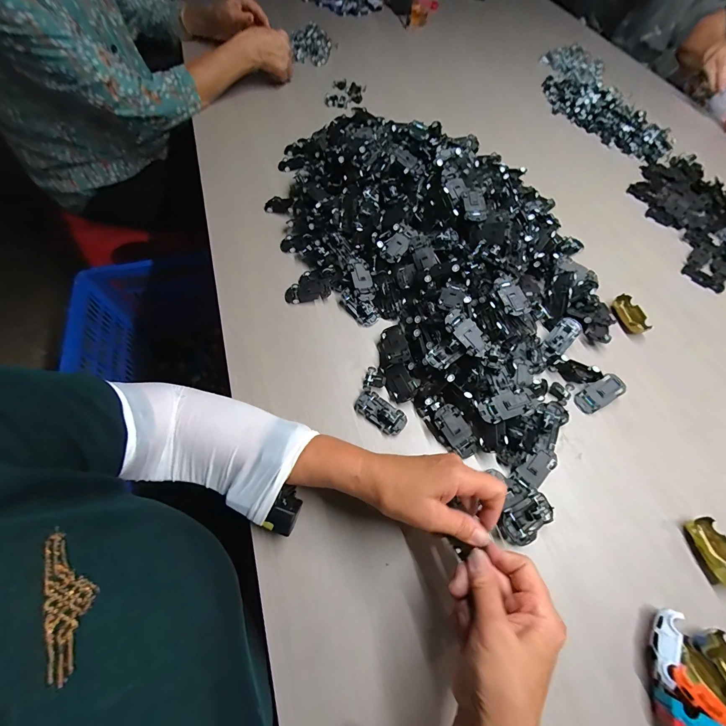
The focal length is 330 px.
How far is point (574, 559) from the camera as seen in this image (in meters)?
0.349

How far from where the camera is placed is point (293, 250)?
525 millimetres

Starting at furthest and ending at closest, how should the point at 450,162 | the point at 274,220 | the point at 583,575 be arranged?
the point at 274,220 > the point at 450,162 > the point at 583,575

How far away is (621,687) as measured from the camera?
0.995 feet

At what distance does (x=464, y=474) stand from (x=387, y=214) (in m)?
0.395

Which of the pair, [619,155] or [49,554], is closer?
[49,554]

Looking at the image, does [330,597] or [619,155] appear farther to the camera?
[619,155]

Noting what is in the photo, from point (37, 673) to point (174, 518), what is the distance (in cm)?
11.0

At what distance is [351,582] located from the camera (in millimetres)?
327

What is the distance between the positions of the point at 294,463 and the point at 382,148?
0.515 m

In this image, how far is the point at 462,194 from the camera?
1.594 feet

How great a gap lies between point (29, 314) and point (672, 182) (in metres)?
1.861

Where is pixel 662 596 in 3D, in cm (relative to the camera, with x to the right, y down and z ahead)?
(30.3, 23.7, 33.4)

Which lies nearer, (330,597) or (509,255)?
(330,597)

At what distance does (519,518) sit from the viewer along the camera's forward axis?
34.3cm

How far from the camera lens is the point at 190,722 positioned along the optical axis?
176mm

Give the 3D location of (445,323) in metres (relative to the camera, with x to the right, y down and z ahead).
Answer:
(0.101, -0.049, 0.405)

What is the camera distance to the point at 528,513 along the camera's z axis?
1.139 ft

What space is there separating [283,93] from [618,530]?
3.648 ft

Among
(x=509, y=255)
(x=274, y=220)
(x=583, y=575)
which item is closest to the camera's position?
(x=583, y=575)

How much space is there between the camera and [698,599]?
0.333 metres

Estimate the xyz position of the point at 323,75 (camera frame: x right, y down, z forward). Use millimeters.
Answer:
(-104, -753, 866)

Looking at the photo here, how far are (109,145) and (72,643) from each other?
1.130 metres
